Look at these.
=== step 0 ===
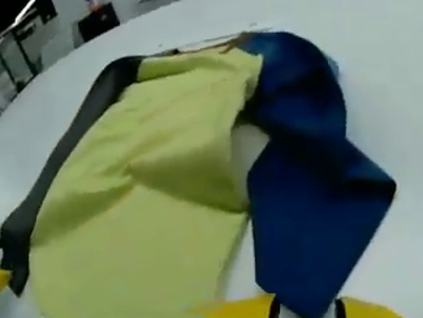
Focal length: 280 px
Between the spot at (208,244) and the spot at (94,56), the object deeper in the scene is the spot at (94,56).
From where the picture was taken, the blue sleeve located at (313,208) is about 15 centimeters away.
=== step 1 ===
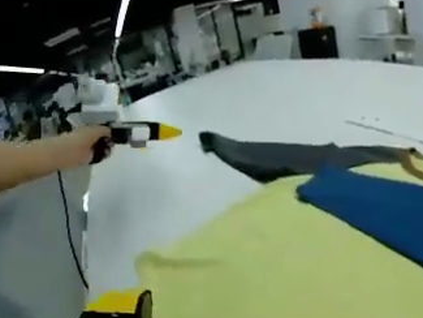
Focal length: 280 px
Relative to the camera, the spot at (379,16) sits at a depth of 203 centimeters.
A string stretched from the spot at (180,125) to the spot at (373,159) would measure 64 centimeters.
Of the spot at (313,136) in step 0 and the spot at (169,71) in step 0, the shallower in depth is the spot at (313,136) in step 0.
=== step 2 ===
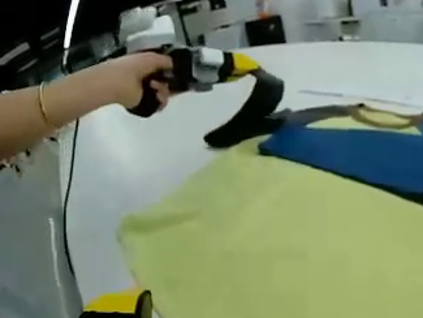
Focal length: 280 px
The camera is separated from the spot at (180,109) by 79 centimeters.
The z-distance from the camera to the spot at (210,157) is 46 centimeters.
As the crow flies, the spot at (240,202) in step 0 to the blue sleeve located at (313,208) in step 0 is 4 centimeters.
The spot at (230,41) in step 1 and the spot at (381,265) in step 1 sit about 629 centimeters from each other.
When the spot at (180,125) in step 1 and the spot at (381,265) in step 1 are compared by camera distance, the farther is the spot at (180,125) in step 1.
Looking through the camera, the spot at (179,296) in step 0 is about 15 centimeters away.
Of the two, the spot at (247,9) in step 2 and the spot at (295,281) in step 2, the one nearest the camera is the spot at (295,281) in step 2.
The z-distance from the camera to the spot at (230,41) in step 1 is 587 centimeters.
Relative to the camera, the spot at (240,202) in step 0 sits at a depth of 17 centimeters.
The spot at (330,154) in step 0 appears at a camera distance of 15 centimeters.
